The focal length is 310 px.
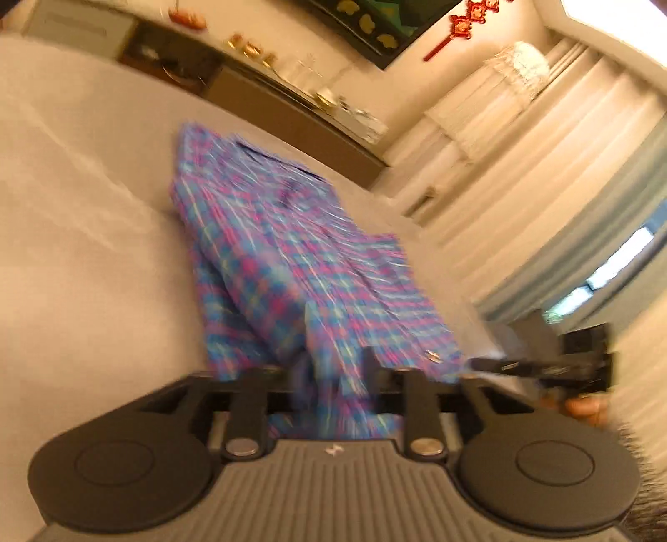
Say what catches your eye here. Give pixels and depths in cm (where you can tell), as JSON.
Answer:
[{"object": "grey bed", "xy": [84, 250], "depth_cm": 13.0}, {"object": "low cabinet", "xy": [292, 113], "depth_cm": 141.6}, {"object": "window", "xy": [617, 267]}]

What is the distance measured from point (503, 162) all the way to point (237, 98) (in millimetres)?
1695

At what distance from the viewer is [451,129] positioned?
173.0 cm

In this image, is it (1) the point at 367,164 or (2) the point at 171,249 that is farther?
(1) the point at 367,164

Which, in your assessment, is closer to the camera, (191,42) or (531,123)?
(191,42)

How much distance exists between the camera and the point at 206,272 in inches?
7.04

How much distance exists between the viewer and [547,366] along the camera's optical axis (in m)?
0.31

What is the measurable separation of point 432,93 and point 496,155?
639mm

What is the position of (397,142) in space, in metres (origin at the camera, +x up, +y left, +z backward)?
(0.983, -0.424, -1.982)

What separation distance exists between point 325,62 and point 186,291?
6.282ft

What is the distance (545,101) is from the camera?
1563 mm

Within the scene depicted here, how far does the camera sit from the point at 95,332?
0.373 ft

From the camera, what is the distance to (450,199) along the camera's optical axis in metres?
2.05

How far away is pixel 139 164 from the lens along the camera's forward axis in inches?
7.94

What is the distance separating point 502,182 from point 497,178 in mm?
51

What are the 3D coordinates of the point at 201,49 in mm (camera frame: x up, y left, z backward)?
(1164, 662, -1119)

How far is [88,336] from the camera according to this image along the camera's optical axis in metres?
0.11

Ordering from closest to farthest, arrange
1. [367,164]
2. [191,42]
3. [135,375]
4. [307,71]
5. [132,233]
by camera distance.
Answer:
[135,375] < [132,233] < [191,42] < [307,71] < [367,164]
